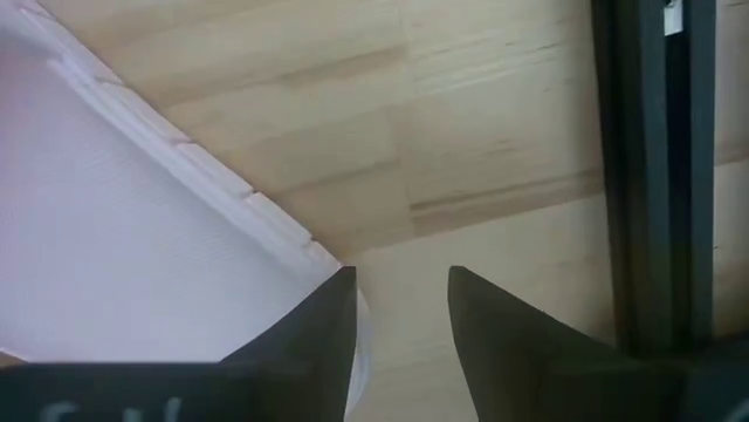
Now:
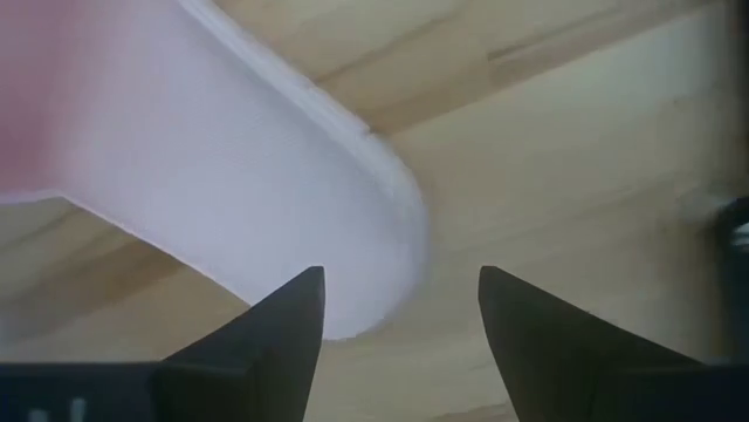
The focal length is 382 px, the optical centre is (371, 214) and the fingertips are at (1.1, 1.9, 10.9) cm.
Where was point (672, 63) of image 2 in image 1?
[559, 235]
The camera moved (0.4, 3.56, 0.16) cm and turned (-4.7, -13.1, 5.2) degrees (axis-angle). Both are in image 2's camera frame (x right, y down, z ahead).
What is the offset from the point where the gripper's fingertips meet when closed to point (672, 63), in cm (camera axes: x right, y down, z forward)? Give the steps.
Same point in image 1: (559, 235)
Lens distortion: small
With the camera's turn undone = (559, 235) rotated by (4.7, 13.1, -5.2) degrees = (684, 180)
Parallax in y = 180 - 63 = 117 px
Pixels from centre = 180 - 214 = -34 px
Depth = (focal length * move down - pixels from centre * move ahead) / parallax = (382 * 3.56 - (-34) * 0.16) / 117 = (1359.92 - (-5.44)) / 117 = 1365.36 / 117 = 11.7 cm
Right of the camera ~ 9.4 cm
Down from the camera ~ -4.7 cm
From the fingertips = (right, down, depth) - fingertips = (9.4, -4.7, 11.7) - (1.1, 1.9, 10.9) = (8.3, -6.6, 0.8) cm
Would the fingertips close on that exact spot? no
